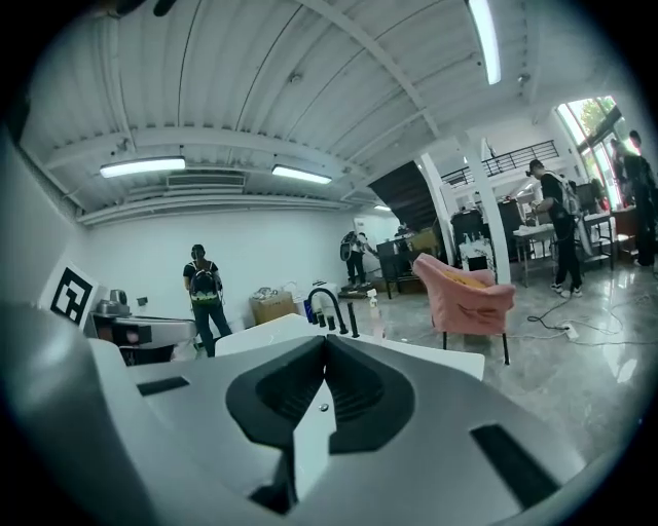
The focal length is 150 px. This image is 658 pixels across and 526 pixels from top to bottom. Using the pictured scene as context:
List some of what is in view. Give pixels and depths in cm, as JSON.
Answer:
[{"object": "bottle", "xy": [377, 315], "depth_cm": 64.8}]

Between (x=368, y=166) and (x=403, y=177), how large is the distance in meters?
0.95

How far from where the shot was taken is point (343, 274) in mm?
4560

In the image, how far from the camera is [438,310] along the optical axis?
101.7 centimetres

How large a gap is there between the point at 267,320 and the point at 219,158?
2648mm

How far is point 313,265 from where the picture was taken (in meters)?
3.97

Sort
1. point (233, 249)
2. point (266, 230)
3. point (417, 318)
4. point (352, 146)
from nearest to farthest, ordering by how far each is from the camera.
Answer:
1. point (417, 318)
2. point (352, 146)
3. point (233, 249)
4. point (266, 230)

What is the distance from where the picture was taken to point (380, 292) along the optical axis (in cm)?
353.5

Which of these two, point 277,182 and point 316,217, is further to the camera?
point 316,217

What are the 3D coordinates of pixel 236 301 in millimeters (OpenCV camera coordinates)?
(-1829, 816, 2756)

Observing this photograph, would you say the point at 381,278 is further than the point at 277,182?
Yes

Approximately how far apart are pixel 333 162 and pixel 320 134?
655 millimetres

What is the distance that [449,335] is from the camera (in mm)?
1292

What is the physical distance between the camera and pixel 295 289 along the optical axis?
127.23 inches

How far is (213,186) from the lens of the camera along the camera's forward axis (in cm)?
215.2

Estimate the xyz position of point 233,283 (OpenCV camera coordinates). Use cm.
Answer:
(-189.9, 45.2, 278.7)

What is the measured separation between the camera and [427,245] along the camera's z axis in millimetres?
2619

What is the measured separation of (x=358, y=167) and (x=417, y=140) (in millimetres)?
1338
